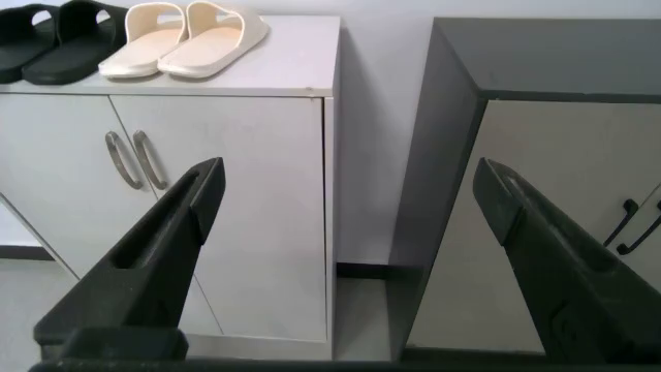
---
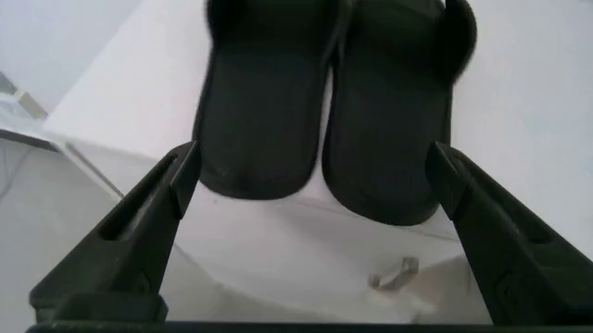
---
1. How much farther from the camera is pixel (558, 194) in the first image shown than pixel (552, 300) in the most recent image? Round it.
35 cm
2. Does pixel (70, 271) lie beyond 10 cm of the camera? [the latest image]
No
